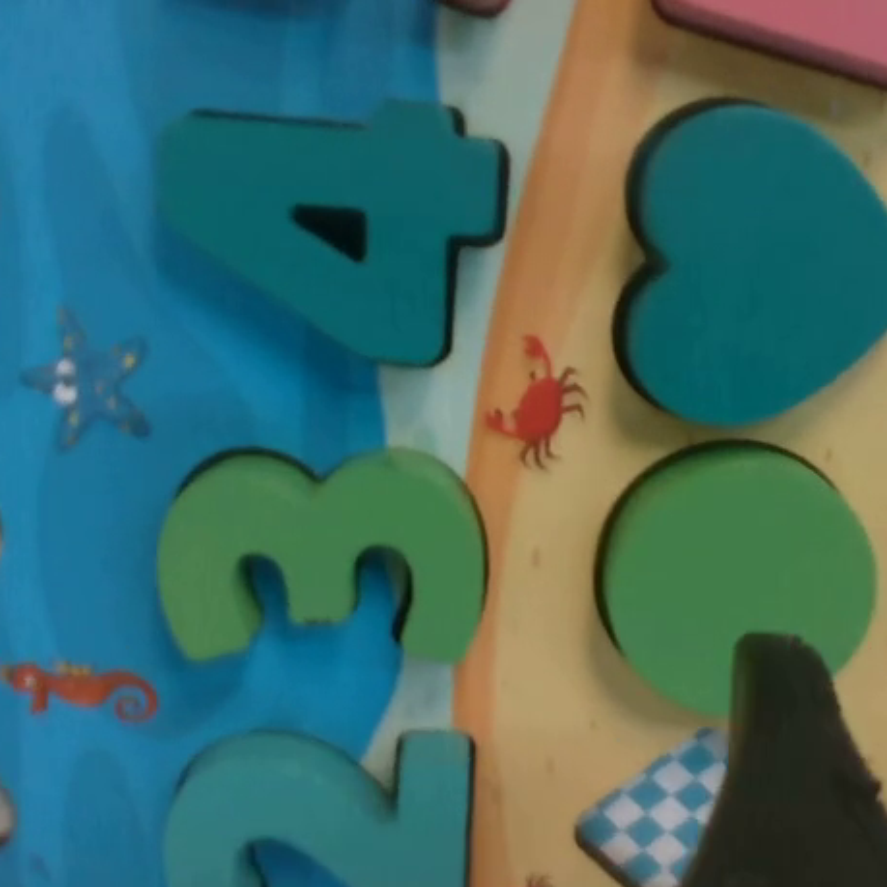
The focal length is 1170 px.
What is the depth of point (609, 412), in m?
0.141
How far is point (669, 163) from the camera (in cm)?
12.9
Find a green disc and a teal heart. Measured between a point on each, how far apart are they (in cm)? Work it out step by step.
Green disc: at (733, 572), depth ≈ 14.1 cm
Teal heart: at (762, 259), depth ≈ 13.2 cm
Difference in the image plane ≈ 3.6 cm
Depth difference = 14.1 − 13.2 = 0.9 cm
Total distance = √(difference in the image plane² + depth difference²) = √(3.6² + 0.9²) = 3.7 cm
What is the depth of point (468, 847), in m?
0.152
